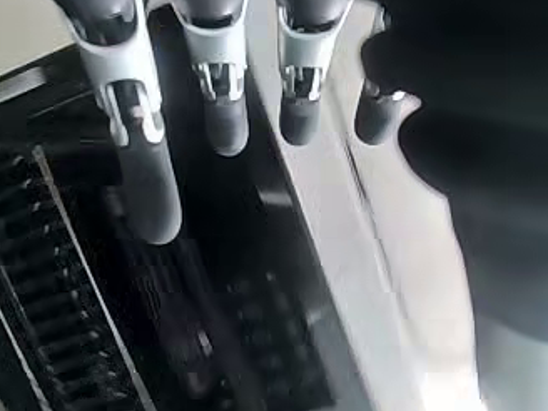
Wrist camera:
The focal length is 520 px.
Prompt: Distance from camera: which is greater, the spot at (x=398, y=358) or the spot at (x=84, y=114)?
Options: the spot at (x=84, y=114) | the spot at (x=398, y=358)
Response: the spot at (x=84, y=114)

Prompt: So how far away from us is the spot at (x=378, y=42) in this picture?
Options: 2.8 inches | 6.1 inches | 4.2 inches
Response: 2.8 inches

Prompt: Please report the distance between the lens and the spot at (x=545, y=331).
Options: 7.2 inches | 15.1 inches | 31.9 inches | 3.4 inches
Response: 3.4 inches

